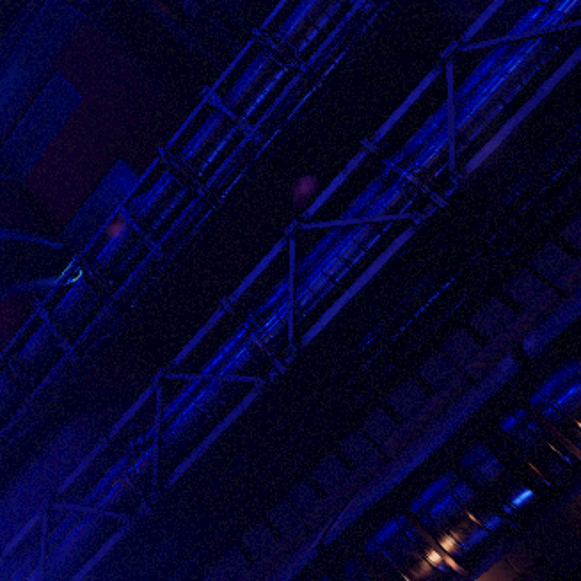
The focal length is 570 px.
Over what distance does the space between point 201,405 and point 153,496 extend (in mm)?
2467

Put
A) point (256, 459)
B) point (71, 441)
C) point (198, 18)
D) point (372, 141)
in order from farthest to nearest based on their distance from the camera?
point (198, 18) > point (71, 441) > point (256, 459) > point (372, 141)

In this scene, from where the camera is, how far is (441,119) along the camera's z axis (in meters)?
13.3

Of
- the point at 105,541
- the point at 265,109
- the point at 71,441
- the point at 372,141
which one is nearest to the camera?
the point at 372,141

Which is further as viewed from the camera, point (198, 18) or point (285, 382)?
point (198, 18)

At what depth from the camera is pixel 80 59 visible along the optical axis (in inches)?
1282

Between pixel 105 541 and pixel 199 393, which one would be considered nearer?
pixel 199 393

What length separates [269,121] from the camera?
18.4 m

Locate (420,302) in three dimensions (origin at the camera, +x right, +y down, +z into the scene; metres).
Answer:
(2.87, 0.19, 13.94)

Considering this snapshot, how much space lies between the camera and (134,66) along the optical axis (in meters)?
31.1

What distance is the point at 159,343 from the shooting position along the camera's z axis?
29884mm

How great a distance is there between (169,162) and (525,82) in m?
11.1

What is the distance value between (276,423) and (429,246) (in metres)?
6.48

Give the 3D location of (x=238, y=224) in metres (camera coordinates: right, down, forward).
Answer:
(-2.69, -3.40, 28.52)

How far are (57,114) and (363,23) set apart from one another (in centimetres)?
2400

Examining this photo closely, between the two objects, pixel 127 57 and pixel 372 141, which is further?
pixel 127 57

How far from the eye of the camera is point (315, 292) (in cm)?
1318

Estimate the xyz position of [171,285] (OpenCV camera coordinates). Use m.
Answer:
(-6.39, -0.35, 29.74)

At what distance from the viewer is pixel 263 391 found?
45.2ft

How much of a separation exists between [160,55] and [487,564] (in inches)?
2035

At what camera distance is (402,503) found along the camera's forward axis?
45.7 feet

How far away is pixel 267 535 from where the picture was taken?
49.0 feet

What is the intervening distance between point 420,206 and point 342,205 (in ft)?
78.9
